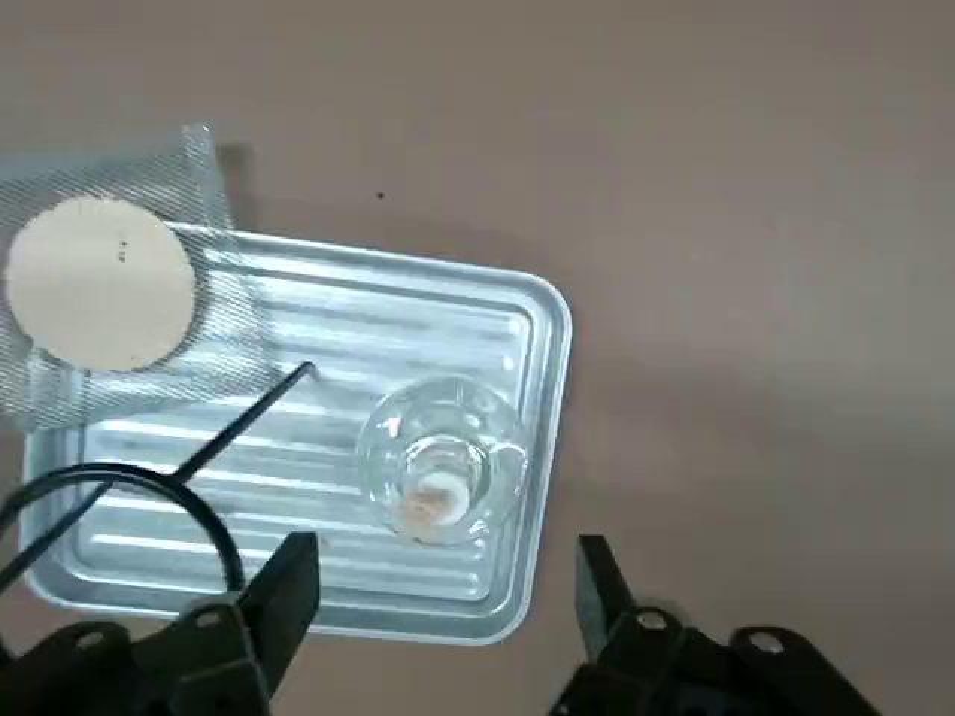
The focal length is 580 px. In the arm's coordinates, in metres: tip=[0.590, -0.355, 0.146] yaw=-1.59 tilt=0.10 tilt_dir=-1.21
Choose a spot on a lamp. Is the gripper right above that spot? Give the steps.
Lamp: pixel (436, 470)
Going straight down, the gripper lands at: (445, 491)
Gap right in the image ≈ -0.003 m
Gap up in the image ≈ 0.005 m
Image right, in the arm's axes = (cos(yaw), sin(yaw)) = (cos(-1.59), sin(-1.59)) = (-0.019, -1.000)
Image up, in the arm's axes = (-sin(yaw), cos(yaw)) = (1.000, -0.019)
Move = gap right × image right + gap up × image up = -0.003 × (-0.019, -1.000) + 0.005 × (1.000, -0.019) = (0.005, 0.003) m
Target = tip + move = (0.590, -0.355) + (0.005, 0.003) = (0.595, -0.352) m
Length of the move = √(0.005² + 0.003²) = 0.006 m
Lined up (within 0.02 m)? 0.006 < 0.02, so yes
